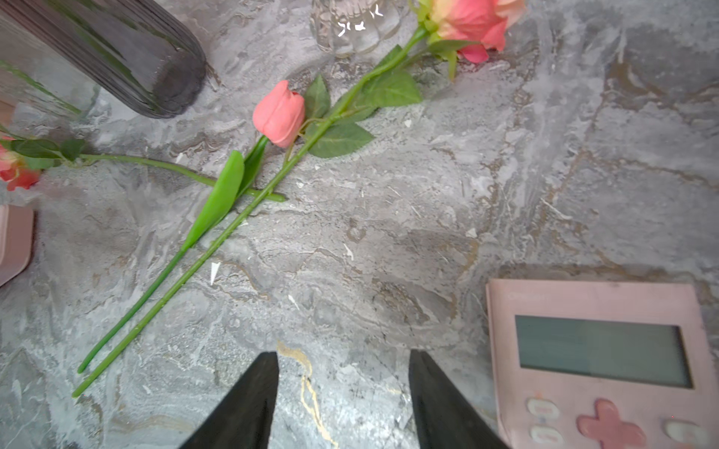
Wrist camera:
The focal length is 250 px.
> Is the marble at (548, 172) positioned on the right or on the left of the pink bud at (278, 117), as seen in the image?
Right
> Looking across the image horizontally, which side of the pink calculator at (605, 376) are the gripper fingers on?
Left
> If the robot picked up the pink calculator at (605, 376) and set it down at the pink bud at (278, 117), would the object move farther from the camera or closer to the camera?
Farther
